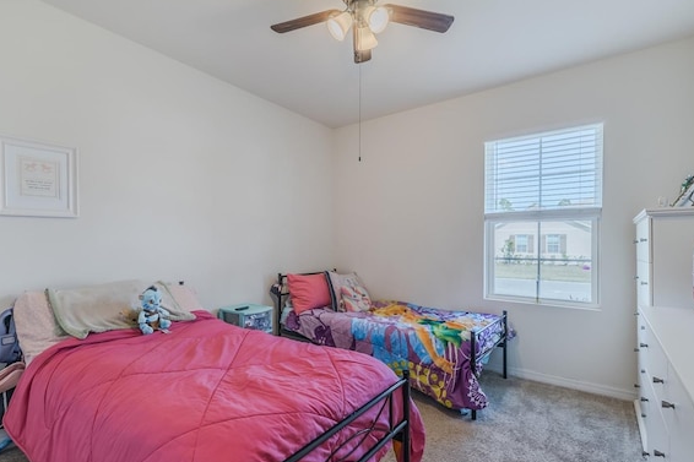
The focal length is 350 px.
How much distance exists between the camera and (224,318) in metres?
3.09

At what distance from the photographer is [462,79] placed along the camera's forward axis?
3.10 m

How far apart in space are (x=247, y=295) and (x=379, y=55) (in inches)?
96.2

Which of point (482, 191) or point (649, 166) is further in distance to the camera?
point (482, 191)

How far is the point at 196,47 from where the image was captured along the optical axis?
8.74ft

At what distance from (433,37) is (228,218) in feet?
7.39

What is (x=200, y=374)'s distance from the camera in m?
1.52

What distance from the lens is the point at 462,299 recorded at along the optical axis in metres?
3.40

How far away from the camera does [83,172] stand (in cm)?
235

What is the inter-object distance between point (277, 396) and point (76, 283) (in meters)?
1.83

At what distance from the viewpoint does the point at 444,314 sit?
3233 mm

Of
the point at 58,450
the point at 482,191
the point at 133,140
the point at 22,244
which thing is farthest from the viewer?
the point at 482,191

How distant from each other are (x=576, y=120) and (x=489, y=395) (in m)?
2.37

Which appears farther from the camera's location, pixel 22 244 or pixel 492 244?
pixel 492 244

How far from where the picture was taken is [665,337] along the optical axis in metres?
1.24

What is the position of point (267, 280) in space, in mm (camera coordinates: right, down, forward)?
(-825, 517, 3596)

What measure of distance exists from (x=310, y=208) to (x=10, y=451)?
121 inches

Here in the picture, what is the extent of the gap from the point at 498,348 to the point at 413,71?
2.63 metres

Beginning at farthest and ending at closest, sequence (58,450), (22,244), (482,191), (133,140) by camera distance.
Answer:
(482,191) > (133,140) > (22,244) > (58,450)

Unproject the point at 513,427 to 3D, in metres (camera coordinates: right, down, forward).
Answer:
(1.12, 1.32, 2.28)

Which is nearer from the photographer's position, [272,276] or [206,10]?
[206,10]

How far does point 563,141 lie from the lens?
300 cm

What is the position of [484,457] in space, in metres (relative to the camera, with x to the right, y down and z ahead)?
(0.80, 1.32, 1.96)
